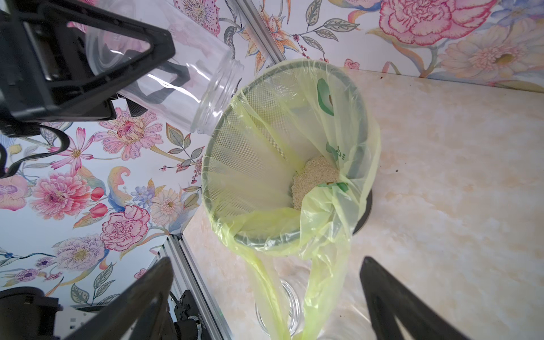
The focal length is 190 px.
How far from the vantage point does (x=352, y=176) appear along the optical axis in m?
0.165

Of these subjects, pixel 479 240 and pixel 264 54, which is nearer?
pixel 479 240

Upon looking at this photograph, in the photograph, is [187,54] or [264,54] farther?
[264,54]

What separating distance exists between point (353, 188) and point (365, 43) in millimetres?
418

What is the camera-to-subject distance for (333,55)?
1.730 feet

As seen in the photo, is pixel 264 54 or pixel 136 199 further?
pixel 264 54

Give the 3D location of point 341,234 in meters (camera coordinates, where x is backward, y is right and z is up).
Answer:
(-0.151, 0.060, -0.052)

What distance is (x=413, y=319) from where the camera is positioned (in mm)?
63

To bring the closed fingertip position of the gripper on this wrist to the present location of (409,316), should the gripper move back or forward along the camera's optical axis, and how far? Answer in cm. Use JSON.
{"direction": "back", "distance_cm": 3.0}

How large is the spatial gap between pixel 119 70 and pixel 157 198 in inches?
23.87

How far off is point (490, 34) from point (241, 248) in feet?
1.530

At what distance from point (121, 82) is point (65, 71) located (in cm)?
2.9

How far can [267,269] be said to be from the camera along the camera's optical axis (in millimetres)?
242

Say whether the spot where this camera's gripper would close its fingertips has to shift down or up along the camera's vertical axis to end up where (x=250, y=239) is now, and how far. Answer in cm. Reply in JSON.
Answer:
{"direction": "down", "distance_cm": 2.6}

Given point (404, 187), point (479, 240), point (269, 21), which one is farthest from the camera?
point (269, 21)

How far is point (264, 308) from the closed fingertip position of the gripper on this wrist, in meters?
0.164

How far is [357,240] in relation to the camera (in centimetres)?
37.9

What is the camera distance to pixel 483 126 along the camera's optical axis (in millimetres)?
336

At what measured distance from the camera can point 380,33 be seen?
1.284 feet

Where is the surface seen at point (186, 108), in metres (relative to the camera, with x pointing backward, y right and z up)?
(-0.151, -0.063, 0.040)

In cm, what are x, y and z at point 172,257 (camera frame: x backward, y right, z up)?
(-66.3, -32.7, -30.8)

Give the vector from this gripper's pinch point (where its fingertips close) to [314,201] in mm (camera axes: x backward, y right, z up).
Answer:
(-78, 44, 18)

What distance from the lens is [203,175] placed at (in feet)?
0.941

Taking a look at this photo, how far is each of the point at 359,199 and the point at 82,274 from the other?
0.824 metres

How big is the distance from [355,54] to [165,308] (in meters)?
0.568

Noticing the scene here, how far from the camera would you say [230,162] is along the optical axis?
1.061ft

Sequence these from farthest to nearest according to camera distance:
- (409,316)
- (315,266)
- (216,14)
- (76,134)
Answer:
1. (216,14)
2. (76,134)
3. (315,266)
4. (409,316)
